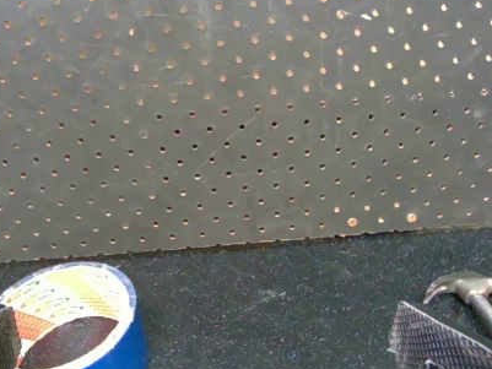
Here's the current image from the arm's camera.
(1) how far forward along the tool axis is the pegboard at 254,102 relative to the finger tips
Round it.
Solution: Approximately 23 cm.
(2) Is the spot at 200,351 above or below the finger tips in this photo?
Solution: Below.
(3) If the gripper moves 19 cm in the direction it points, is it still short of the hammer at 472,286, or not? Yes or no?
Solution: No.
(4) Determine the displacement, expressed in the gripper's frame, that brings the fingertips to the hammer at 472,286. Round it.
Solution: 18 cm right, 12 cm down, 14 cm forward.
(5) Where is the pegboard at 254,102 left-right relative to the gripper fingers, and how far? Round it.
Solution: 3 cm right.
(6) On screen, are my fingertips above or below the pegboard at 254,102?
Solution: Below.
